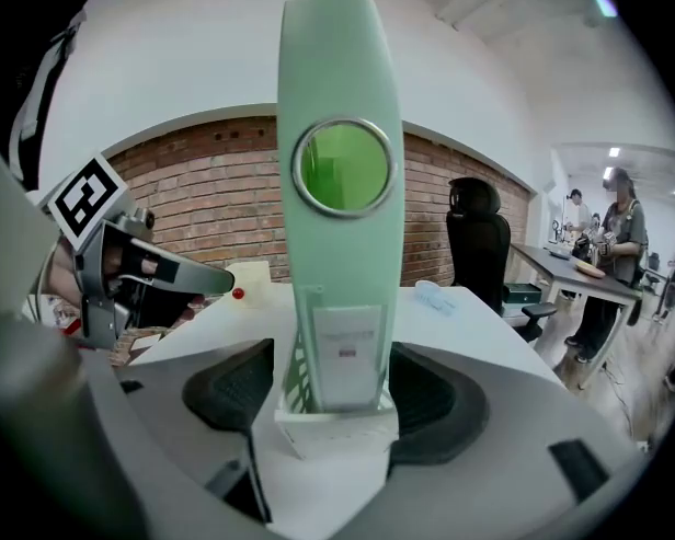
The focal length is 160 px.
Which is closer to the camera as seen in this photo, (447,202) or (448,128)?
(448,128)

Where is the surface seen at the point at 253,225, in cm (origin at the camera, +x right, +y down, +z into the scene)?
(-36.5, -19.5, 65.8)

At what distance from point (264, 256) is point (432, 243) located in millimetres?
976

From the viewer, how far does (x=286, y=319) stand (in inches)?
14.74

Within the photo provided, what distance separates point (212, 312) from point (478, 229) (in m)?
1.003

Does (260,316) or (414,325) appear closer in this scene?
(414,325)

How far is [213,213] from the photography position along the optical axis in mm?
589

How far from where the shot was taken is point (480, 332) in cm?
28.5

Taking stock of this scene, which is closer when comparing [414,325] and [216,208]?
[414,325]

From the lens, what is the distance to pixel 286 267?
2.482 ft

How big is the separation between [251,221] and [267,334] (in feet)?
1.743

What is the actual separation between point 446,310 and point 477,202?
1.699 ft

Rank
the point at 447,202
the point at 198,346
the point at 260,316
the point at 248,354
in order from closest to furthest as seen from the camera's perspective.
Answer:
the point at 248,354 < the point at 198,346 < the point at 260,316 < the point at 447,202

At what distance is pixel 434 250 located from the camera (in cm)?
98.9

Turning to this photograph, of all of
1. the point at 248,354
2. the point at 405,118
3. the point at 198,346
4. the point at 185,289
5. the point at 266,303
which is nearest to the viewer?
the point at 248,354

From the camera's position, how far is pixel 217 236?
2.042 ft

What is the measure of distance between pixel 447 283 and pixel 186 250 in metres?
1.624

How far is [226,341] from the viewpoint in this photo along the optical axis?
28.9 centimetres

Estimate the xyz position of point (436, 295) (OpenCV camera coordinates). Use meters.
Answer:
(0.256, 0.066, 0.391)

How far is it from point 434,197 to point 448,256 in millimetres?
434

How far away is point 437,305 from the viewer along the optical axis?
1.243ft

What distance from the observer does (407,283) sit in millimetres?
997

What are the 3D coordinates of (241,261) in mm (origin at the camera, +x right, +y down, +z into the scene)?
(-436, -38, 688)
